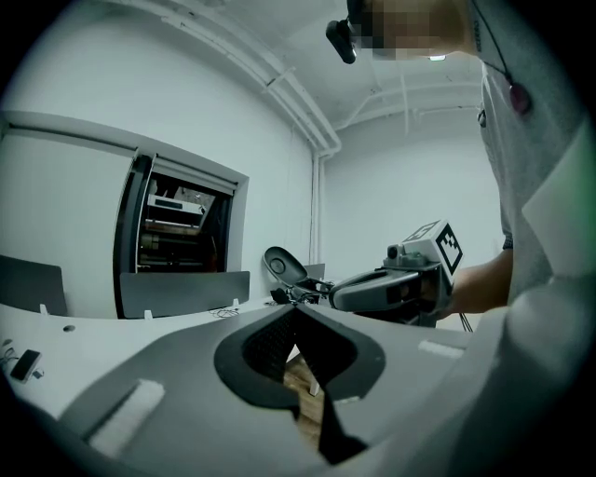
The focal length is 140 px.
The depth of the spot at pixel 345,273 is 1905 mm.
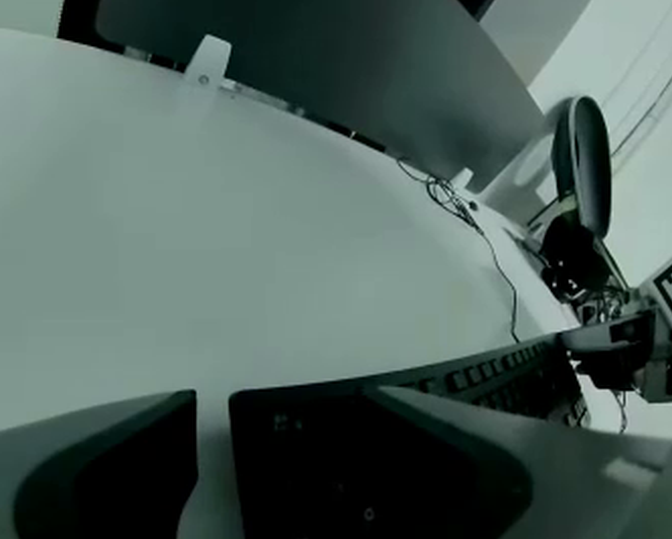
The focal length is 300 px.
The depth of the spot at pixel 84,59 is 201 mm.
